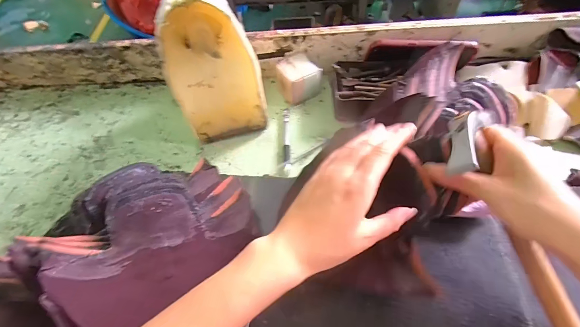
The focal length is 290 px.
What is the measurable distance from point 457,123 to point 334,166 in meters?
0.116

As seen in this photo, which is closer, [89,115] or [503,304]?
[503,304]

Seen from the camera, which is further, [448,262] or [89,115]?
[89,115]

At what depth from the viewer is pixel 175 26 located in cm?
30.7

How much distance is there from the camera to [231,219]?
0.333 metres

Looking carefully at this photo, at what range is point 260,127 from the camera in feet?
1.496

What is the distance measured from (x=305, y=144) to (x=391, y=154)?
0.660ft

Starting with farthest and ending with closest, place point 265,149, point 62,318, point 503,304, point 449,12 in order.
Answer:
point 449,12 > point 265,149 > point 503,304 > point 62,318

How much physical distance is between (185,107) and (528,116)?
49.5 centimetres

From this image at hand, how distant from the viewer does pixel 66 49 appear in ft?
1.587

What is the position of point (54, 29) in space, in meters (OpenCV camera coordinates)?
(-1.764, -1.005, 2.152)

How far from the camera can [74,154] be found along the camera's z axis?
45.4cm

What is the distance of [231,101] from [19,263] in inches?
11.38

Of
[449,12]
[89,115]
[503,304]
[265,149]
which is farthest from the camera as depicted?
[449,12]

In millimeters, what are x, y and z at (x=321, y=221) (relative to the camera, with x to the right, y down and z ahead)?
(25, 47, 230)

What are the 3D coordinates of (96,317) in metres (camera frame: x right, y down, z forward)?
(-0.176, 0.139, 0.261)

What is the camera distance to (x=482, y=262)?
0.321 meters

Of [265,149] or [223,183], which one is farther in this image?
[265,149]

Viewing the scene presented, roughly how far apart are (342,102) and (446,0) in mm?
1425

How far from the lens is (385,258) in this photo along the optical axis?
0.278 m

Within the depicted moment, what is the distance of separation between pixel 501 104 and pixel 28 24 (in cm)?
287.7

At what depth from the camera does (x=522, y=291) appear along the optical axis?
0.303m

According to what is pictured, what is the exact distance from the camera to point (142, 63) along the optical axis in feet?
1.649
